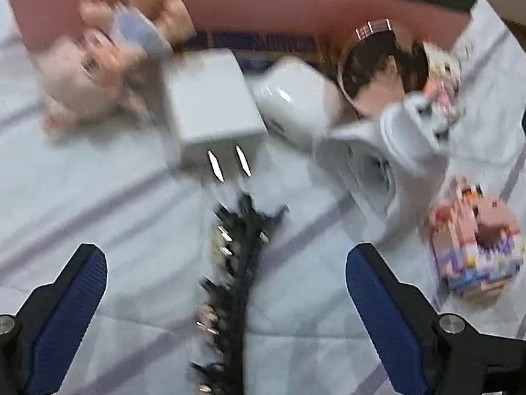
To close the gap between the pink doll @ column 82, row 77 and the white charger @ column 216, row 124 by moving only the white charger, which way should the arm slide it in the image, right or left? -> left
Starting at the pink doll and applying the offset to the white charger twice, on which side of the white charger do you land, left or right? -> right
